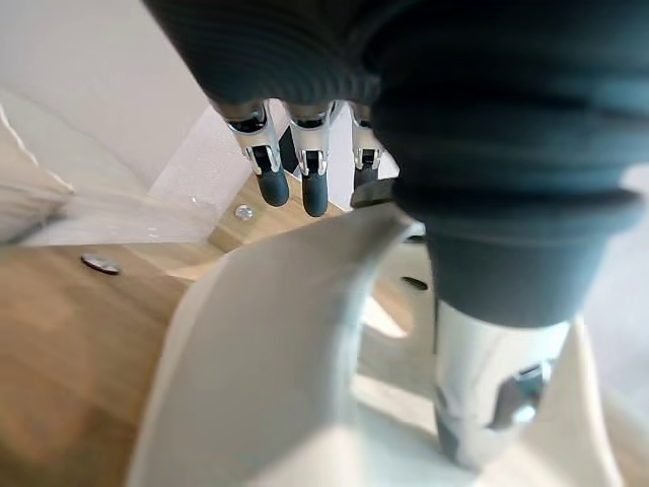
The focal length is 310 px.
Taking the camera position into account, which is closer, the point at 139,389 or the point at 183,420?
the point at 183,420

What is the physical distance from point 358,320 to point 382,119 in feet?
0.163

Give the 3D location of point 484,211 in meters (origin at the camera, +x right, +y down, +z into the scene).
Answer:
(0.023, -0.006, 0.048)

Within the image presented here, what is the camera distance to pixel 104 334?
4.45 inches

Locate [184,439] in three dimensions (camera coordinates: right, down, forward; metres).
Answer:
(-0.033, 0.042, 0.068)

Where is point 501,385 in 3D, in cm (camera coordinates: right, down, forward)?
(3.1, 2.5, 5.7)

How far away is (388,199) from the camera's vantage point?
0.102m

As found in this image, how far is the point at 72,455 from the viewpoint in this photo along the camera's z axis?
2.78 inches

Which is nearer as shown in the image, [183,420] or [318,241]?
[183,420]

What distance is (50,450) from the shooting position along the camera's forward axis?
6.9 cm

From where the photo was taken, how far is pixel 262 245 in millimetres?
113

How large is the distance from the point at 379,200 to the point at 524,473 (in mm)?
120

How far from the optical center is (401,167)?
6.9cm

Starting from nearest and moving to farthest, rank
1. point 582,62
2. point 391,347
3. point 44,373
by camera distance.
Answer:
point 582,62 → point 44,373 → point 391,347

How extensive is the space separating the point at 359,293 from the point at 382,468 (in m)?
0.050

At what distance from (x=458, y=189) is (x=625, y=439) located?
1.026ft

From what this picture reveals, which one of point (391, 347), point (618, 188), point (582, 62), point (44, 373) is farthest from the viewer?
point (391, 347)

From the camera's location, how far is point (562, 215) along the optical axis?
0.057 metres

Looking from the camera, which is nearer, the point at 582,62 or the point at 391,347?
the point at 582,62

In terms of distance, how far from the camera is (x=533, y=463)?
125mm

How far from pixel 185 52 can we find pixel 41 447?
0.099 meters

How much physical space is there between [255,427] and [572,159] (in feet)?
0.294

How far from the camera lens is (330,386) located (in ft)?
0.222
